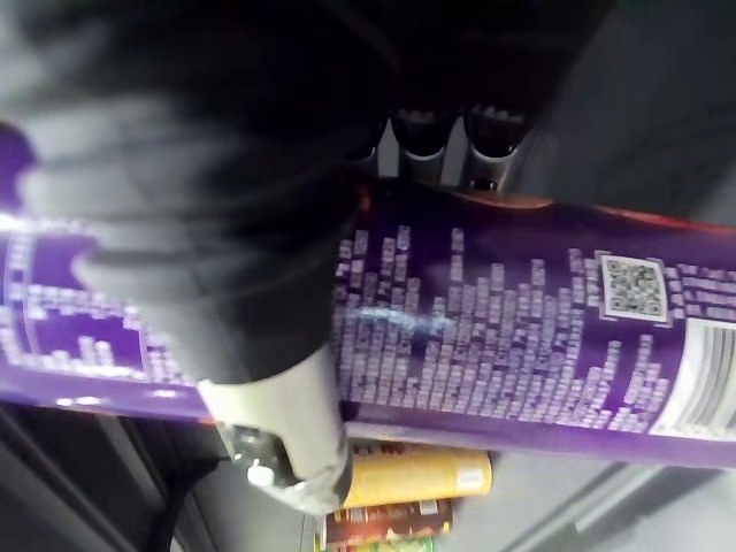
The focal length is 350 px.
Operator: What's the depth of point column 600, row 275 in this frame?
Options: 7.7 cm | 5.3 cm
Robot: 7.7 cm
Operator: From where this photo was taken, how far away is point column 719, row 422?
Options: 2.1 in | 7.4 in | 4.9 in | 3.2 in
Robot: 3.2 in
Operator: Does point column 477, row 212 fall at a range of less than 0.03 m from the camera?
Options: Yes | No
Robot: No
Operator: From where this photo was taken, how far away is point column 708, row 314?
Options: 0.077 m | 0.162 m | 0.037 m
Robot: 0.077 m
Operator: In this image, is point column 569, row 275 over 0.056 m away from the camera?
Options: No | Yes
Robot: Yes
